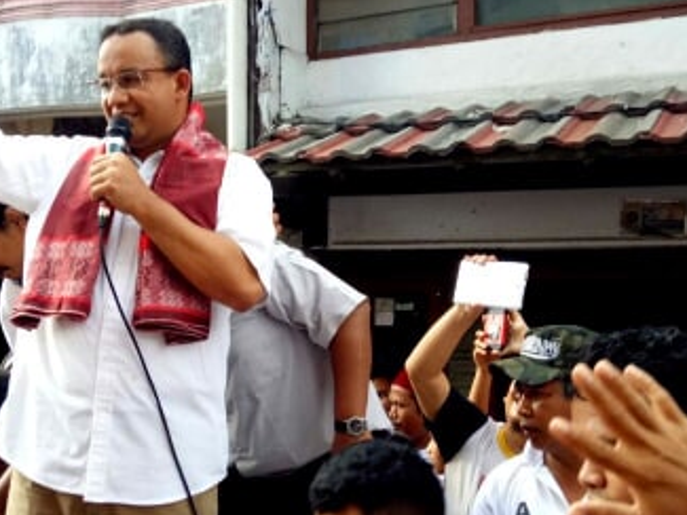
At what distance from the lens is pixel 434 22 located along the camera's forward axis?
6.59 meters

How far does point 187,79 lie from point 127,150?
0.24m

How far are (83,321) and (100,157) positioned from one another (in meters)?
0.38

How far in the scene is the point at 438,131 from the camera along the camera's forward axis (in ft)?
18.5

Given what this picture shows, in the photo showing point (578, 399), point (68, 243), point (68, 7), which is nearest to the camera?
point (68, 243)

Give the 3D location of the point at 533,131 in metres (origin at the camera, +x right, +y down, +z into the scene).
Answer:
(0.94, -0.63, 5.26)

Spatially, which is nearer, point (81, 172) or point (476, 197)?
point (81, 172)

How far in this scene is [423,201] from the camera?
616 centimetres

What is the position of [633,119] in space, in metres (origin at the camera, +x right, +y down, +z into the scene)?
(1.42, -0.68, 5.23)

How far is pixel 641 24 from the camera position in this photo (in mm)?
5951

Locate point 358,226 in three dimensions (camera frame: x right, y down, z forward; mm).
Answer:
(86, -184, 6303)

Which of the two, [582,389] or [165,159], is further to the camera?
[165,159]

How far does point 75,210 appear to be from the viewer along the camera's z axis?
8.05ft

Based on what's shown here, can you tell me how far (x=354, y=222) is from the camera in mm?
6309

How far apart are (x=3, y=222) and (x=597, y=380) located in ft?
6.45

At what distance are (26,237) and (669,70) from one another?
4241 millimetres

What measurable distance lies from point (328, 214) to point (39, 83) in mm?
2527

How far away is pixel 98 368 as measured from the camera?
236cm

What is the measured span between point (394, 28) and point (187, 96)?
4.26 m

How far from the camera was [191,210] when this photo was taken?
2.46m

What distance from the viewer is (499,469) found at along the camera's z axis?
316cm

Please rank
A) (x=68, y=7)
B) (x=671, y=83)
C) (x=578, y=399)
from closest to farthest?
1. (x=578, y=399)
2. (x=671, y=83)
3. (x=68, y=7)

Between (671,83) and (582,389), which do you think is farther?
(671,83)
